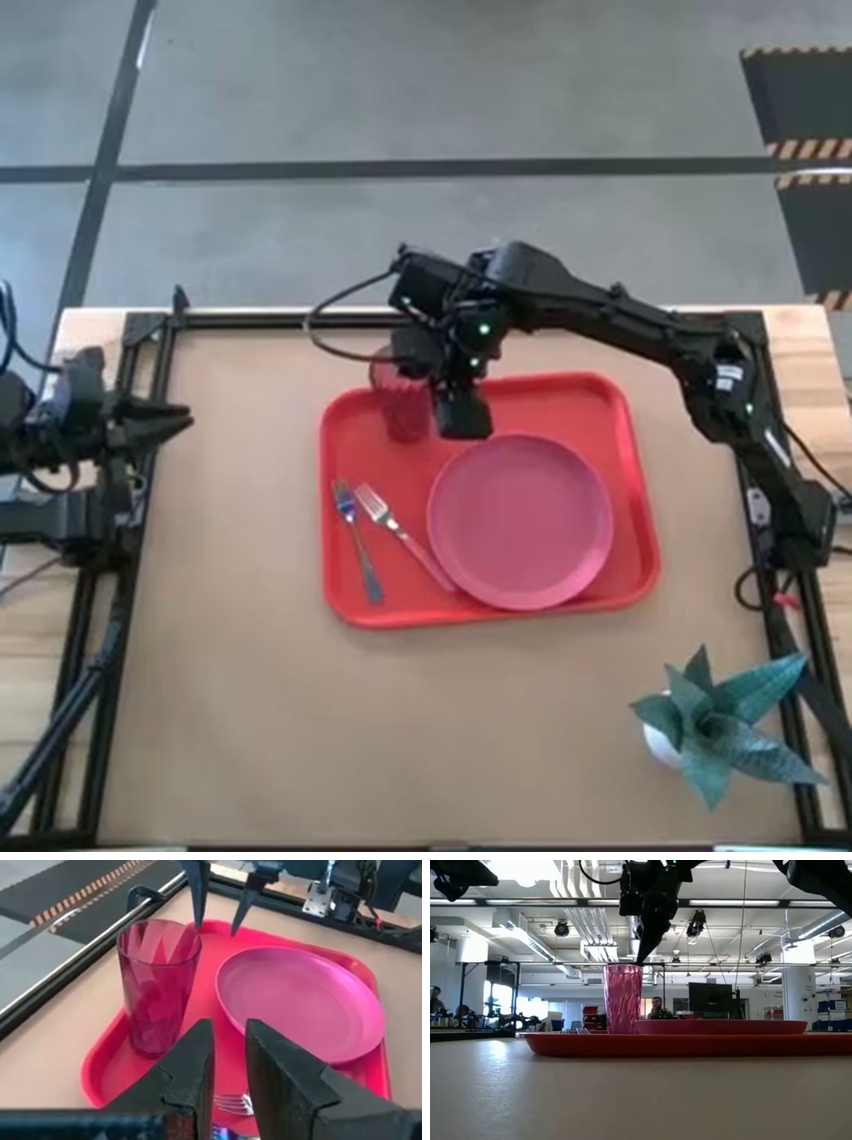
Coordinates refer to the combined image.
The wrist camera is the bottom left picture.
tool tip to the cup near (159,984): 11 inches
